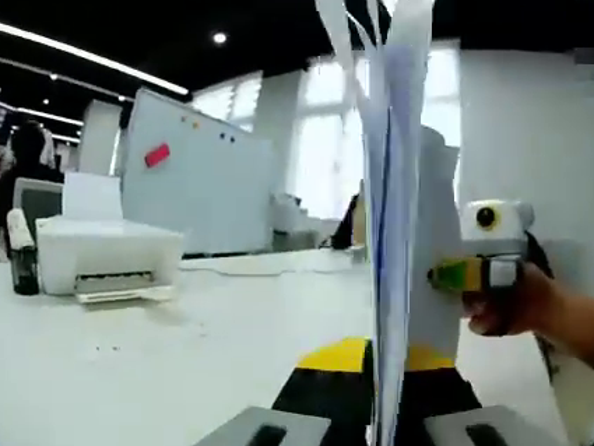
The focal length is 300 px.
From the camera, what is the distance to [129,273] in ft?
2.318

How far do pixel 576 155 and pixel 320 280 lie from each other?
2214mm

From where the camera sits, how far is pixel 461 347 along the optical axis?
471 mm

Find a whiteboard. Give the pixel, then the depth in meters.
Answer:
(189, 188), 1.198 meters

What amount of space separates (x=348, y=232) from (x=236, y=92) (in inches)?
116.38

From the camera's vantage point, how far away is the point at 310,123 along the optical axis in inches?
118.71

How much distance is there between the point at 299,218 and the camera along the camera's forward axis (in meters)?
2.646

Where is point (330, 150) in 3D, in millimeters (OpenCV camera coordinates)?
(323, -721, 2861)

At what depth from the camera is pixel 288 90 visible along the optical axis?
3.214 meters

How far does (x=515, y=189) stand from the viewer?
1.827 m

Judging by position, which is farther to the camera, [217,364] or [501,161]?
[501,161]

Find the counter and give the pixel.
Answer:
[105, 383]

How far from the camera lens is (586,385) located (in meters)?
0.949

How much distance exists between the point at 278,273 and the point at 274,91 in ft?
9.379

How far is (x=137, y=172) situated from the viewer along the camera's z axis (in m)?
0.979

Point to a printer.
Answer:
(105, 255)

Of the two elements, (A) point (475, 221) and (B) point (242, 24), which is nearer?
(A) point (475, 221)

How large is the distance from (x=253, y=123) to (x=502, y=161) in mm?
2814

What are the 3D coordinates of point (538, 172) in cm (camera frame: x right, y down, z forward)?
(185.3, -37.6, 169.8)

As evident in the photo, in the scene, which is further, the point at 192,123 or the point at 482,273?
the point at 192,123
